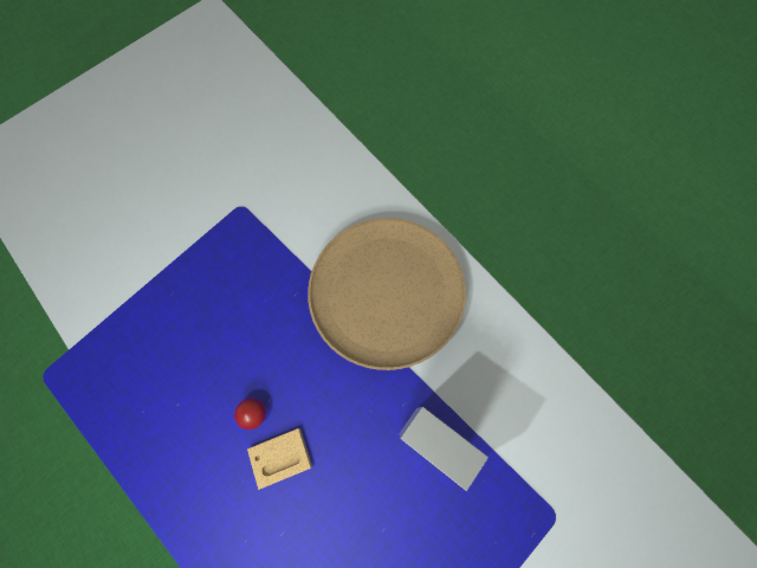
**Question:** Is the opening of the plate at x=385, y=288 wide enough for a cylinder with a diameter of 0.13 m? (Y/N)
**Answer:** Y

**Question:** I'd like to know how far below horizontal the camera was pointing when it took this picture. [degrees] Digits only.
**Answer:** 73

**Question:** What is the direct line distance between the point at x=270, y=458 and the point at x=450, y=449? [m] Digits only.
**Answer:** 0.26

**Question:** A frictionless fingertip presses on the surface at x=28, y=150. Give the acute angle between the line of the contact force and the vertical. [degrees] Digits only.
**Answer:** 0

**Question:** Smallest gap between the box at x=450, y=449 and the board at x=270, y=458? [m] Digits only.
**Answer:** 0.13

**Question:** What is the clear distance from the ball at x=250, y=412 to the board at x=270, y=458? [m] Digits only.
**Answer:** 0.02

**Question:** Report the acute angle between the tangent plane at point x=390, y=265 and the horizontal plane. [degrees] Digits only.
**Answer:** 0

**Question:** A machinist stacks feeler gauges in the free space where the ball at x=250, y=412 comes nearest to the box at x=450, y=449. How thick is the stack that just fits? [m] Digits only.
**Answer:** 0.19

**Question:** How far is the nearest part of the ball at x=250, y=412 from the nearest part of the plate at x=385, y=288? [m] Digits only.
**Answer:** 0.12

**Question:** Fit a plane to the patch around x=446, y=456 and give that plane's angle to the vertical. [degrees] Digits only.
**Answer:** 90

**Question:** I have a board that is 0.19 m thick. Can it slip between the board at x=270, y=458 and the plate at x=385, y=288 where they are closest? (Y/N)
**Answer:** N

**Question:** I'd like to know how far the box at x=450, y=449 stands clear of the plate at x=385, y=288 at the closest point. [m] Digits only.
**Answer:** 0.06

